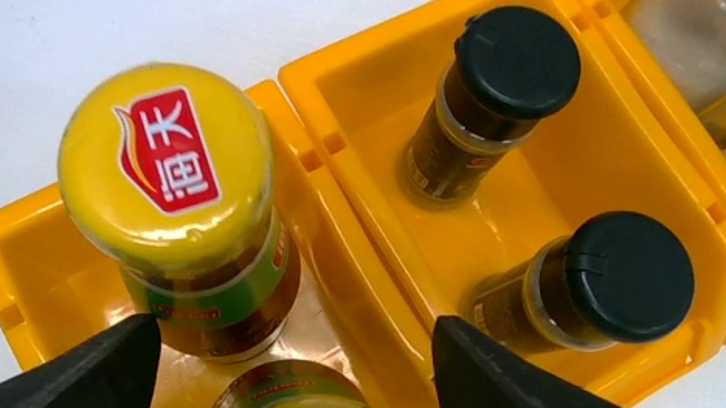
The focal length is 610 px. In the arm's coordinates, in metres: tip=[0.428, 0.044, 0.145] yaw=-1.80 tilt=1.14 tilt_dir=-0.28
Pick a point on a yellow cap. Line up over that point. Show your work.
Yellow cap: at (166, 148)
Going straight down, the gripper lands at: (275, 365)
Offset right in the image ≈ -0.024 m
Offset up in the image ≈ 0.017 m
Image right, in the arm's axes = (cos(yaw), sin(yaw)) = (cos(-1.80), sin(-1.80)) = (-0.227, -0.974)
Image up, in the arm's axes = (-sin(yaw), cos(yaw)) = (0.974, -0.227)
Move = offset right · image right + offset up · image up = -0.024 · (-0.227, -0.974) + 0.017 · (0.974, -0.227) = (0.022, 0.020) m
New position = tip + move = (0.428, 0.044) + (0.022, 0.020) = (0.450, 0.064) m
Length of the move = √(0.022² + 0.020²) = 0.030 m
Lined up already (within 0.02 m)? 0.030 ≥ 0.02, so no
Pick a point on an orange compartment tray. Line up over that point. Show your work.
Orange compartment tray: at (601, 155)
Going straight down, the gripper lands at: (275, 365)
Offset right in the image ≈ 0.132 m
Offset up in the image ≈ 0.084 m
Image right, in the arm's axes = (cos(yaw), sin(yaw)) = (cos(-1.80), sin(-1.80)) = (-0.227, -0.974)
Image up, in the arm's axes = (-sin(yaw), cos(yaw)) = (0.974, -0.227)
Move = offset right · image right + offset up · image up = 0.132 · (-0.227, -0.974) + 0.084 · (0.974, -0.227) = (0.052, -0.148) m
New position = tip + move = (0.428, 0.044) + (0.052, -0.148) = (0.480, -0.104) m
Length of the move = √(0.052² + (-0.148)²) = 0.157 m
Lined up already (within 0.02 m)? 0.157 ≥ 0.02, so no
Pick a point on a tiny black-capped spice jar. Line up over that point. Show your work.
Tiny black-capped spice jar: at (512, 76)
Going straight down, the gripper lands at: (275, 365)
Offset right in the image ≈ 0.071 m
Offset up in the image ≈ 0.084 m
Image right, in the arm's axes = (cos(yaw), sin(yaw)) = (cos(-1.80), sin(-1.80)) = (-0.227, -0.974)
Image up, in the arm's axes = (-sin(yaw), cos(yaw)) = (0.974, -0.227)
Move = offset right · image right + offset up · image up = 0.071 · (-0.227, -0.974) + 0.084 · (0.974, -0.227) = (0.066, -0.088) m
New position = tip + move = (0.428, 0.044) + (0.066, -0.088) = (0.494, -0.044) m
Length of the move = √(0.066² + (-0.088)²) = 0.110 m
Lined up already (within 0.02 m)? 0.110 ≥ 0.02, so no
